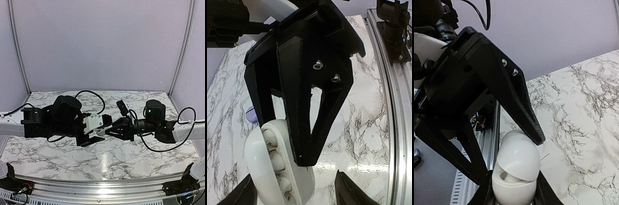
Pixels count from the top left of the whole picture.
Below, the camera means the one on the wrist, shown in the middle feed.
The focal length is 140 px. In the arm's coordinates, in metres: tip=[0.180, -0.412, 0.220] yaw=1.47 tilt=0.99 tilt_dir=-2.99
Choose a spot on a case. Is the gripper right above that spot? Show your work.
Case: pixel (256, 158)
Spot straight below the gripper: (296, 180)
Gap right in the picture ~ -0.011 m
Gap up in the picture ~ 0.013 m
Picture right, in the arm's axes = (cos(yaw), sin(yaw)) = (cos(1.47), sin(1.47)) = (0.101, 0.995)
Picture up, in the arm's axes = (-sin(yaw), cos(yaw)) = (-0.995, 0.101)
Move = gap right * picture right + gap up * picture up = -0.011 * (0.101, 0.995) + 0.013 * (-0.995, 0.101) = (-0.014, -0.010) m
Target = tip + move = (0.180, -0.412) + (-0.014, -0.010) = (0.166, -0.422) m
Length of the move = sqrt((-0.014)**2 + (-0.010)**2) = 0.017 m
Lined up (within 0.02 m)? 0.017 < 0.02, so yes
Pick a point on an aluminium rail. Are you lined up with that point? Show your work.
Aluminium rail: pixel (401, 128)
Spot straight below the gripper: (296, 180)
Gap right in the picture ~ 0.161 m
Gap up in the picture ~ 0.079 m
Picture right, in the arm's axes = (cos(yaw), sin(yaw)) = (cos(1.47), sin(1.47)) = (0.101, 0.995)
Picture up, in the arm's axes = (-sin(yaw), cos(yaw)) = (-0.995, 0.101)
Move = gap right * picture right + gap up * picture up = 0.161 * (0.101, 0.995) + 0.079 * (-0.995, 0.101) = (-0.062, 0.168) m
Target = tip + move = (0.180, -0.412) + (-0.062, 0.168) = (0.118, -0.244) m
Length of the move = sqrt((-0.062)**2 + 0.168**2) = 0.179 m
Lined up (within 0.02 m)? 0.179 >= 0.02, so no
